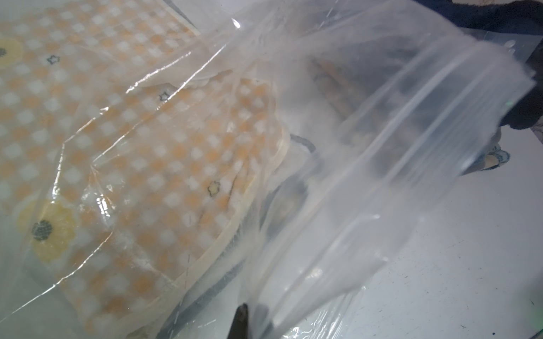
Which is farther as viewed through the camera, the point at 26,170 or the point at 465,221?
the point at 465,221

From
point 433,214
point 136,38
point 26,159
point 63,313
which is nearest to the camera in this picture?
point 63,313

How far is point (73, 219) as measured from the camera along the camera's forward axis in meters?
0.21

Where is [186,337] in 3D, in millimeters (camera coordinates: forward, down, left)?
(206, 145, 79)

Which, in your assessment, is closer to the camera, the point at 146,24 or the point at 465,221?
the point at 146,24

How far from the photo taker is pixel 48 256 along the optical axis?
0.20 metres

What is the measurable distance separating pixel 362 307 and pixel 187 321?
7.47 inches

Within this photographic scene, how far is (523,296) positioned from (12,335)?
570 millimetres

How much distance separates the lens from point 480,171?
40.8 centimetres

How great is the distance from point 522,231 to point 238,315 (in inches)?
19.23

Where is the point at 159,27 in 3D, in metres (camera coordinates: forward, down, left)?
(0.284, -0.159, 0.135)

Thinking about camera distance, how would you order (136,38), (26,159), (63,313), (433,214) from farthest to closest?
1. (433,214)
2. (136,38)
3. (26,159)
4. (63,313)

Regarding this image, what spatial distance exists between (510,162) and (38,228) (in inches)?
26.31

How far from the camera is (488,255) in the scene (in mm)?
343

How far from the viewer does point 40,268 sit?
19.3 cm

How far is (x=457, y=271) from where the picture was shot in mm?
320

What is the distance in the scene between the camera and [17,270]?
7.42 inches

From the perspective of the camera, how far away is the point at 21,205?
0.672ft

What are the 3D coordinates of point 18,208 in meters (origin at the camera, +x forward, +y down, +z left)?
(0.204, 0.034, 0.238)

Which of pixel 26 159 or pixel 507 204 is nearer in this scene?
pixel 26 159

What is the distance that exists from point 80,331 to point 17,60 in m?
0.27

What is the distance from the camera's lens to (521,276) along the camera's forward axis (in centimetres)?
34.4

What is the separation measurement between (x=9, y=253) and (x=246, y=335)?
256 mm
